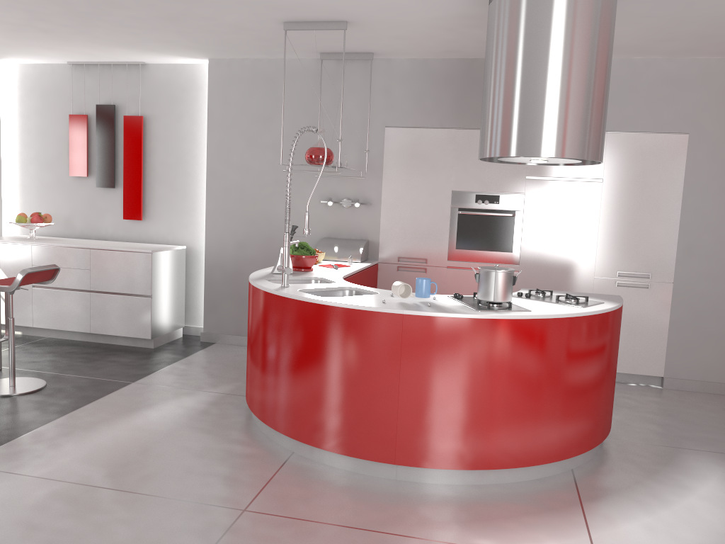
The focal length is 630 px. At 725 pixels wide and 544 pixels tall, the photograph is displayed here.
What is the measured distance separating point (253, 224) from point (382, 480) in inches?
124

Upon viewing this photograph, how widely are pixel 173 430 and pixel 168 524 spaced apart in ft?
3.59

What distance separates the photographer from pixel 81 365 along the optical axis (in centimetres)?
497

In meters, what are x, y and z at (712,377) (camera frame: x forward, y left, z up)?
(5.01, -2.80, -0.84)

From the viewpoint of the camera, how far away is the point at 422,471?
3161 mm

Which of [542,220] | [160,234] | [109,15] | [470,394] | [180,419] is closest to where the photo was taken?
[470,394]

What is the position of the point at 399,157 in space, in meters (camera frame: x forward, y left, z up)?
(5.38, -0.32, 0.98)

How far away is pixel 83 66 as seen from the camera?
243 inches

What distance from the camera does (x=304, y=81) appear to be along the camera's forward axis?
5484 millimetres

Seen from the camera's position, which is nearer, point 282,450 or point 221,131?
point 282,450

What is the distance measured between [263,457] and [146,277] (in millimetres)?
2678

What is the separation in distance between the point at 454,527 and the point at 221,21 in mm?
3612

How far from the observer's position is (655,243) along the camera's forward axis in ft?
16.4

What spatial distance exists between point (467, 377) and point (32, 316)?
14.6 ft

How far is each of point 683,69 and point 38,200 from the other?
19.9 feet

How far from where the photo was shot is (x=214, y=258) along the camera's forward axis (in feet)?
19.2

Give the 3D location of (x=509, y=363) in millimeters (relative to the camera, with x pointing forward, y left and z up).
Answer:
(3084, -722, -450)

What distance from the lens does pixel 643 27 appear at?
13.4 ft

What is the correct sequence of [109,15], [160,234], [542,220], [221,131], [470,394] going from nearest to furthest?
1. [470,394]
2. [109,15]
3. [542,220]
4. [221,131]
5. [160,234]

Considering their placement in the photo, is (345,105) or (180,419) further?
(345,105)

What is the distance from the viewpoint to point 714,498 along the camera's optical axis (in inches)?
124

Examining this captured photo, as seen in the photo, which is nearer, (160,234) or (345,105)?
(345,105)

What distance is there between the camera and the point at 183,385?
15.0 ft
